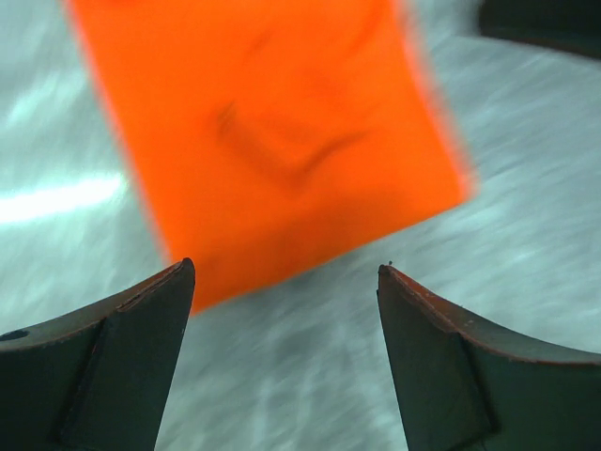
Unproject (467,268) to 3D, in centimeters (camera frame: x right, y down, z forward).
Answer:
(12.6, 3.0, 27.4)

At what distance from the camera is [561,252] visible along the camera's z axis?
0.31 meters

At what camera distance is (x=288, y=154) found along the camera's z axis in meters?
0.22

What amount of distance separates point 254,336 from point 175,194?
0.314ft

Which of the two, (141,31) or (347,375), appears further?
(347,375)

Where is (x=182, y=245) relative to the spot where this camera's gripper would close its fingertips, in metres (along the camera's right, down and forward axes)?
(-0.058, -0.008, 0.053)

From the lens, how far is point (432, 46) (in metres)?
0.26

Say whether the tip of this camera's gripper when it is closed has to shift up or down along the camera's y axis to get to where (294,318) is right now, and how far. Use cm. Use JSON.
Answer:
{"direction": "down", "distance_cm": 3.9}

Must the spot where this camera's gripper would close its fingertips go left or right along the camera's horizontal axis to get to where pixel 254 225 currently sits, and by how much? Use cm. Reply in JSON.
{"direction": "left", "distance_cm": 2.0}

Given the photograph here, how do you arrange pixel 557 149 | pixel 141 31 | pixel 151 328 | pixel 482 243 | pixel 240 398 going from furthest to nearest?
pixel 557 149
pixel 482 243
pixel 240 398
pixel 141 31
pixel 151 328

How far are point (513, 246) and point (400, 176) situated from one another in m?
0.12

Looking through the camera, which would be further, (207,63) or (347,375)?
(347,375)

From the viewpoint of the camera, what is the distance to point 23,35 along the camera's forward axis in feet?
0.60

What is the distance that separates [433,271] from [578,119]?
0.640 feet

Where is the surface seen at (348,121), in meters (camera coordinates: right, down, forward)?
(0.031, -0.066, 0.227)

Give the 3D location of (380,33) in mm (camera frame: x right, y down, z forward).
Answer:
(54, -130, 243)

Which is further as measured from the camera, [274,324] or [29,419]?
[274,324]

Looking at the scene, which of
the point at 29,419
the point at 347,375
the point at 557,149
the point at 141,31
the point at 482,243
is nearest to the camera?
the point at 29,419

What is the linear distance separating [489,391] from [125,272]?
187 millimetres

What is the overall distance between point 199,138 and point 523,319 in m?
0.28

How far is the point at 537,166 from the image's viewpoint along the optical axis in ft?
0.97

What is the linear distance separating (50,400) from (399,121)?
230 millimetres

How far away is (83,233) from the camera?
19.3 centimetres

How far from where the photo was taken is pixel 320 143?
222 millimetres

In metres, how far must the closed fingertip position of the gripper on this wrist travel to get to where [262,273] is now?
0.07

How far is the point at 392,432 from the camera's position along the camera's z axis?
10.03 inches

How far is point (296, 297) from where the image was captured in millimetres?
231
